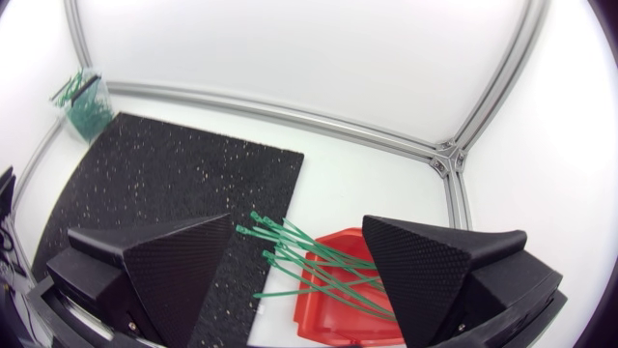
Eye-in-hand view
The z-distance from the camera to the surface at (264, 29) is 396 mm.
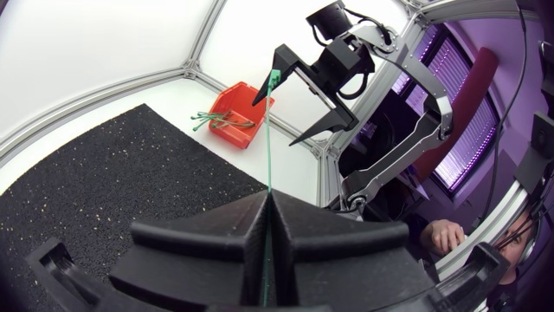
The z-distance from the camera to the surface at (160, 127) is 455 mm.
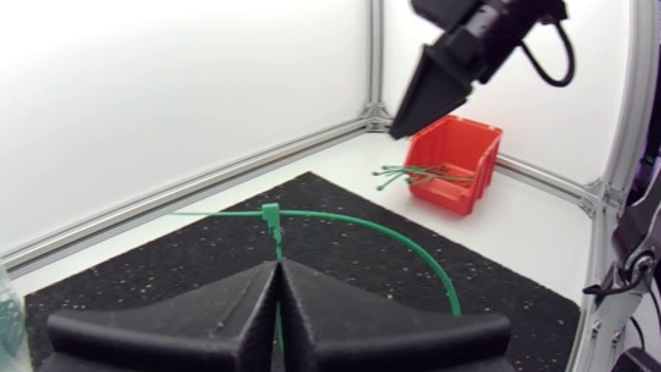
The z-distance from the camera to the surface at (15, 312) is 262 mm.
